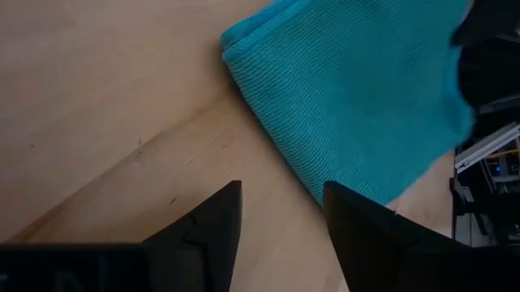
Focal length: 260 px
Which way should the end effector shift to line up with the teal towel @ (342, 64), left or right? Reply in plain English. It's right for the teal towel @ (342, 64).
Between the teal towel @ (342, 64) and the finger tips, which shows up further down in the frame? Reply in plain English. In the frame, the finger tips appear further down.
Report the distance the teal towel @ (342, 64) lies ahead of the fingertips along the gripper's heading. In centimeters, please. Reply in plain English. Roughly 5.5 centimetres.
